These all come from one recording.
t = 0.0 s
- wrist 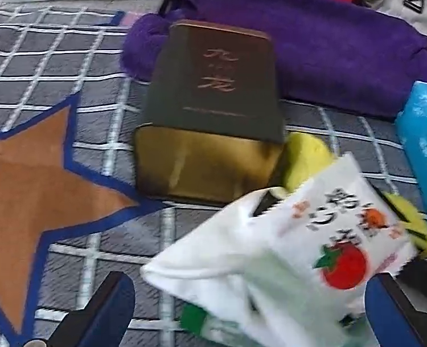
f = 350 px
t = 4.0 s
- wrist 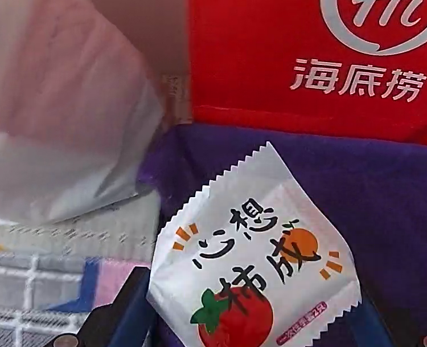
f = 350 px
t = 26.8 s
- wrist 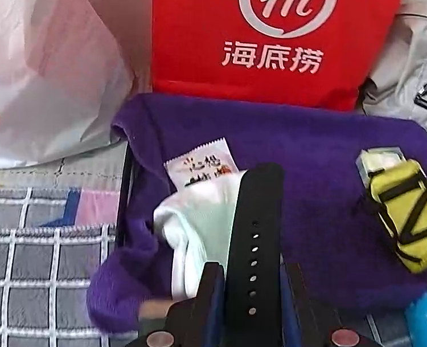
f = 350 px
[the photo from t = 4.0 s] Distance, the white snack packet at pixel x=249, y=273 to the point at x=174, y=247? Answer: 2.3 centimeters
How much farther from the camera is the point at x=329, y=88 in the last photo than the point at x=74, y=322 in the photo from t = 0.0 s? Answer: 26.3 centimeters
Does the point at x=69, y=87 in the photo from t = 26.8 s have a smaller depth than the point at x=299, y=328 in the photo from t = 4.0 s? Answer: No
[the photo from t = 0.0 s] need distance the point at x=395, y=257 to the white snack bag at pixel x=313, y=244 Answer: 3.9 centimeters
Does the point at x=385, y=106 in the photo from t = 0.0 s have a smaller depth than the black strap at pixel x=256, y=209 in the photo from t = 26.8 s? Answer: No
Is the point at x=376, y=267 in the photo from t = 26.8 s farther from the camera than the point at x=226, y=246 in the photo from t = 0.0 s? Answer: Yes
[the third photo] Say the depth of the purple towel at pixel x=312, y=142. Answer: 36.5 centimeters
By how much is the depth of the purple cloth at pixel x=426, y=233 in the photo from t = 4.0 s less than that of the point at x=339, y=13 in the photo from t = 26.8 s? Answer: 3.8 centimeters
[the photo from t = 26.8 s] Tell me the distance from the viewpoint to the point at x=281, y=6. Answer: 27.2 centimeters
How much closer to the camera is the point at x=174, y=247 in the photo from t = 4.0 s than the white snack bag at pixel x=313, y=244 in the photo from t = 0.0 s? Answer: 4.0 centimeters
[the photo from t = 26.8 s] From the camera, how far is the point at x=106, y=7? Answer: 34.8 centimeters
